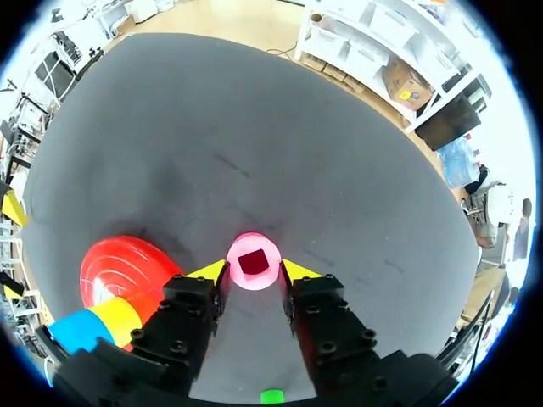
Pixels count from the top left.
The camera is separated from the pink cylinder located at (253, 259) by 9.7 centimetres.
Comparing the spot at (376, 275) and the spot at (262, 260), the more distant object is the spot at (376, 275).
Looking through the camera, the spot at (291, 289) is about 8.0 centimetres away.
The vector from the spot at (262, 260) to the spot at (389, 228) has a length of 15.1 centimetres.
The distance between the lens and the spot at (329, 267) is 15.0 centimetres.
